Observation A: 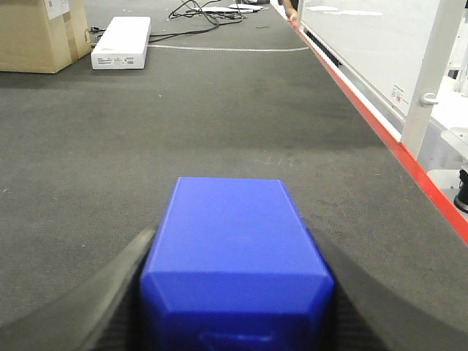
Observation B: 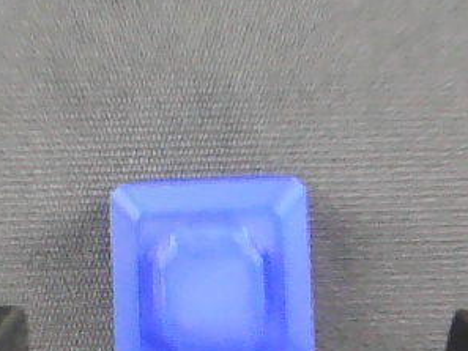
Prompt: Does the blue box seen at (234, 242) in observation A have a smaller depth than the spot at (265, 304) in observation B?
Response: Yes.

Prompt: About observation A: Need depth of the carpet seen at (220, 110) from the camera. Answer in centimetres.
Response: 80.2

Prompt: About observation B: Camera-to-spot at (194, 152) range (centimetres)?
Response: 25.0

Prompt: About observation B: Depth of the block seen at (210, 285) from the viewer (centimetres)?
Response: 16.9

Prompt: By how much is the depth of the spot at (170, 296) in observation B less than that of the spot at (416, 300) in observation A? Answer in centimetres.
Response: 21.2

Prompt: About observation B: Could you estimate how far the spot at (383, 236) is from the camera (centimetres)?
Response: 25.2

